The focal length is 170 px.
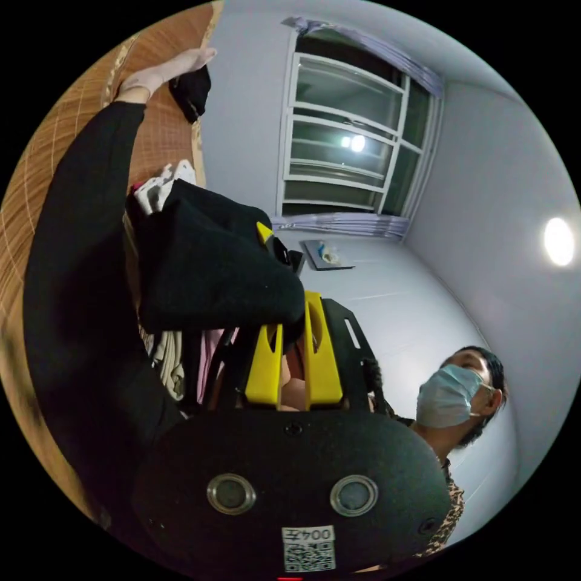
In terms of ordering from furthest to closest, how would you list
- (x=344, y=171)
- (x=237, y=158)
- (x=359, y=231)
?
(x=359, y=231) → (x=344, y=171) → (x=237, y=158)

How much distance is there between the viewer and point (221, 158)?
4.458 feet

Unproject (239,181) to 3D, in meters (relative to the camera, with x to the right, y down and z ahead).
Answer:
(-0.585, -1.285, 1.608)

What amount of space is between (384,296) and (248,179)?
6.475ft

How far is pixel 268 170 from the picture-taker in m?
1.59

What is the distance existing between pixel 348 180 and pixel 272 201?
106.3cm

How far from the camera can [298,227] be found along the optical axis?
209.2 cm

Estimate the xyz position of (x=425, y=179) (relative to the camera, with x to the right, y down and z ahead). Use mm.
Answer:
(2095, -1831, 1794)

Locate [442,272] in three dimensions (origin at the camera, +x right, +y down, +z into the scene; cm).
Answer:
(227.4, -36.6, 196.8)

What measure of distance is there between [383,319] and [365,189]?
1.79m

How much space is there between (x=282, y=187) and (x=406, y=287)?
6.258 feet

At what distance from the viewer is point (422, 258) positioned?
2295 mm

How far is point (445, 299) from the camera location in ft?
5.68

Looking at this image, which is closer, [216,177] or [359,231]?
[216,177]

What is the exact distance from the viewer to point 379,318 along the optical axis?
1463 millimetres

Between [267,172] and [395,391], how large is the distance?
2.41 metres

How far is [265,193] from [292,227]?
53.2 cm

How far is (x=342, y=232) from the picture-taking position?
225.7 cm

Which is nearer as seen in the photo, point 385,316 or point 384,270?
point 385,316

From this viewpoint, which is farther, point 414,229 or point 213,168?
point 414,229

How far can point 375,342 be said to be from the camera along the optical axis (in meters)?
1.29

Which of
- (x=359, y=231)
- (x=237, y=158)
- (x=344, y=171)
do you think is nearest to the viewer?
(x=237, y=158)

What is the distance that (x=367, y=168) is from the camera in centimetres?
180.6
